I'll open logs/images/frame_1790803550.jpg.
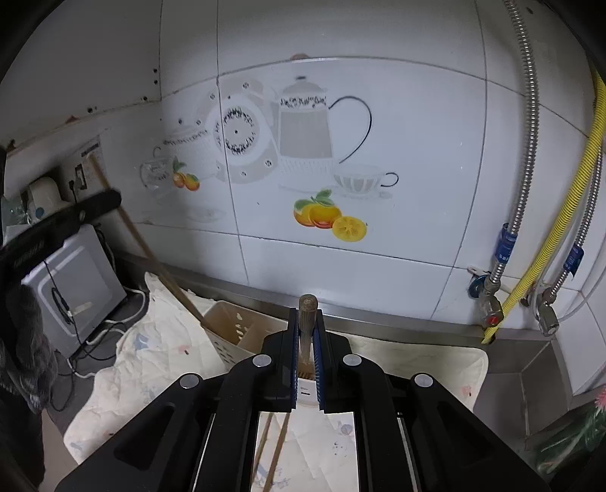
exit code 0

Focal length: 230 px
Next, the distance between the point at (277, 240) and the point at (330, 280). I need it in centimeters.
I get 10.3 centimeters.

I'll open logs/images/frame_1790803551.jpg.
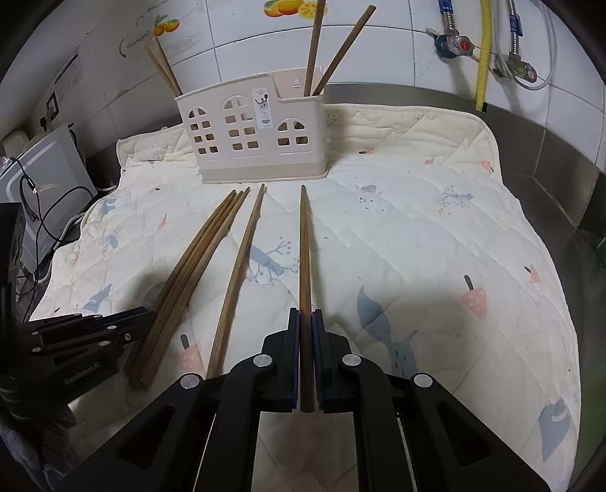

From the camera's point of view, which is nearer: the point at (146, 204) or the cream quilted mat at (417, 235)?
I'd say the cream quilted mat at (417, 235).

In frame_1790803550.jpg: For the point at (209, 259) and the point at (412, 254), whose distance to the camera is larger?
Farther: the point at (209, 259)

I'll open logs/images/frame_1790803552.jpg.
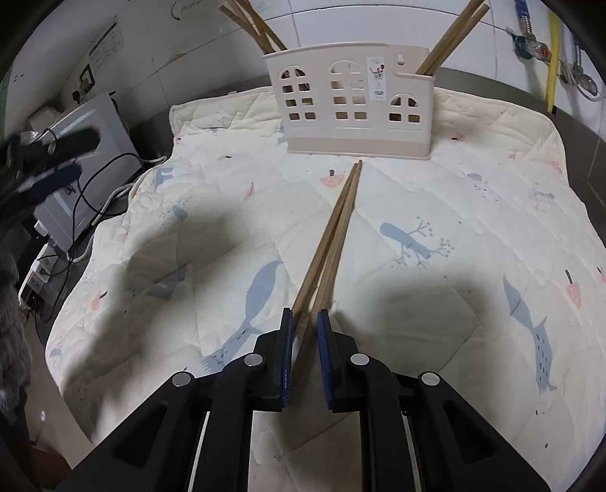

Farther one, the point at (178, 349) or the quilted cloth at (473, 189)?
The farther one is the quilted cloth at (473, 189).

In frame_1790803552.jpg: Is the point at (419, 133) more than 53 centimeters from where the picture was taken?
no

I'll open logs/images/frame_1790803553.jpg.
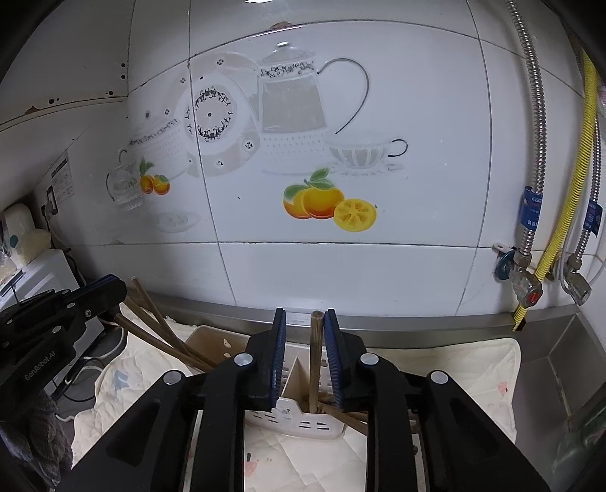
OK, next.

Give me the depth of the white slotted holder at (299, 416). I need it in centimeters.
About 20.7 centimeters from the camera.

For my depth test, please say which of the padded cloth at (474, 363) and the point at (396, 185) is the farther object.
The padded cloth at (474, 363) is more distant.

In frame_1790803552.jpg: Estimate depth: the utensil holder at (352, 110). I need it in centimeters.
Roughly 22.2 centimeters from the viewpoint.

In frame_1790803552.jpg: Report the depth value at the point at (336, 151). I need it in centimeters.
Depth: 27.1 centimeters.

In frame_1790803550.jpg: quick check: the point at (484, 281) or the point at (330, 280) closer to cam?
The point at (484, 281) is nearer the lens.

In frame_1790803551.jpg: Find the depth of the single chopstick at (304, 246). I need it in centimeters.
18.5 centimeters from the camera.

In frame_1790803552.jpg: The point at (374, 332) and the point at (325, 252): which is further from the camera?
The point at (325, 252) is farther.

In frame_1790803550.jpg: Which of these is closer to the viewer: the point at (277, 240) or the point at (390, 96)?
The closer one is the point at (390, 96).

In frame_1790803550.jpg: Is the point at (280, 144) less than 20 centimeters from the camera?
no

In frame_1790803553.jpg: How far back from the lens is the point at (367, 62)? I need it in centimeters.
15.8 centimeters, roughly.

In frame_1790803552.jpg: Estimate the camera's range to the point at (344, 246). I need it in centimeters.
Roughly 17.4 centimeters.

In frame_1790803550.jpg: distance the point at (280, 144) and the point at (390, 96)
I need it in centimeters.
~14.5 centimeters

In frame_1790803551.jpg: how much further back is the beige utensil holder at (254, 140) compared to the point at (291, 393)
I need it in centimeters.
Something like 19.1 centimeters.

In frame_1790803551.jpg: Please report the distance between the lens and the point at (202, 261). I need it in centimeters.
The depth is 19.9 centimeters.

